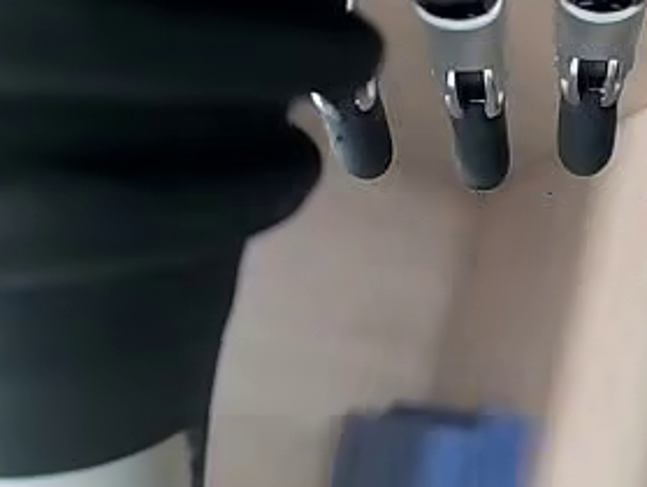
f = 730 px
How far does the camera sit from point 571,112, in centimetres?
About 16.7 centimetres.
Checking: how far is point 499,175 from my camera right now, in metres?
Roughly 0.190 metres from the viewpoint.
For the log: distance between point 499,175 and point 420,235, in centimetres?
My estimate is 41.3 centimetres.
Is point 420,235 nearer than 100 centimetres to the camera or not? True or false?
True
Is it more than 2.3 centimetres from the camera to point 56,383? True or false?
True
